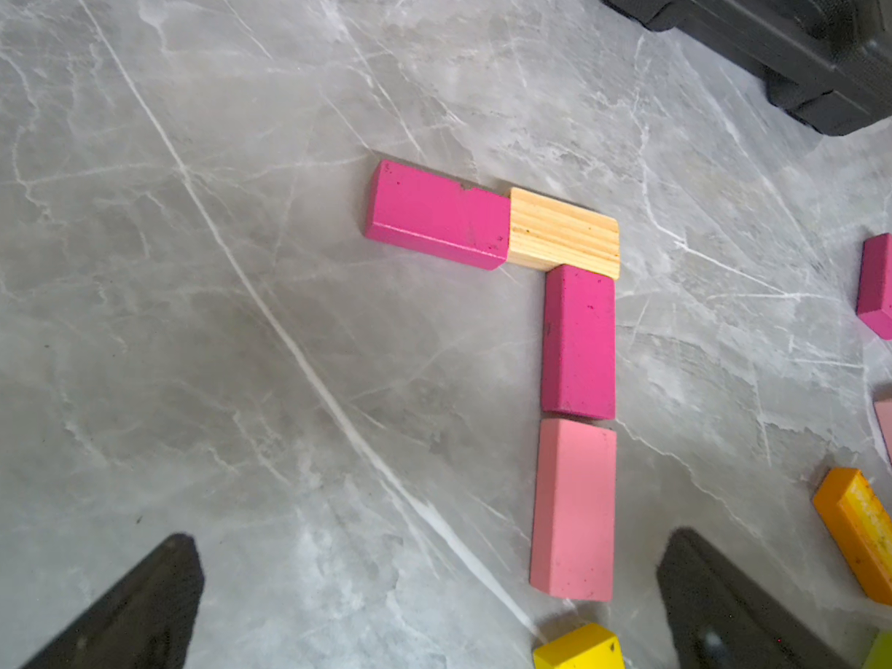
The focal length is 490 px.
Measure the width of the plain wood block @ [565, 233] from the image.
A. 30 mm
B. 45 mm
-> A
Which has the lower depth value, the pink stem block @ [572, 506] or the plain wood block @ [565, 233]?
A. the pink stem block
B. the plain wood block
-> A
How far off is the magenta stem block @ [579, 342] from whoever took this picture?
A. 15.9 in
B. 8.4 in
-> B
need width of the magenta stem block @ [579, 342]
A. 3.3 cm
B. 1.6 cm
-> A
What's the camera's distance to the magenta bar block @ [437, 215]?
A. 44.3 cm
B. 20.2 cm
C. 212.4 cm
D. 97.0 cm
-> B
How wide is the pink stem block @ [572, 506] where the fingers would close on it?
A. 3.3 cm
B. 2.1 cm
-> A
